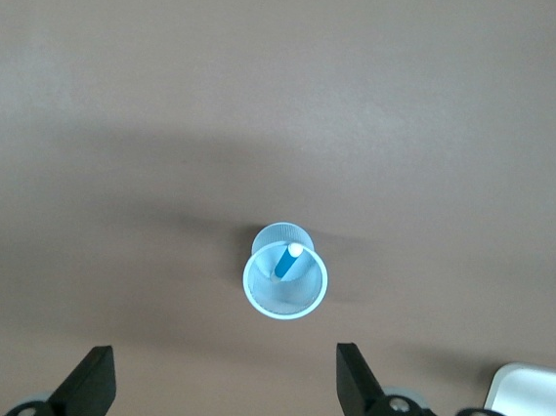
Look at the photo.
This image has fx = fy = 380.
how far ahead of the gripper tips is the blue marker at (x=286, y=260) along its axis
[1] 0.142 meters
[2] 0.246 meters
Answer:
2
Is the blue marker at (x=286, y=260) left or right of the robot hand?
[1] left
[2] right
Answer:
2
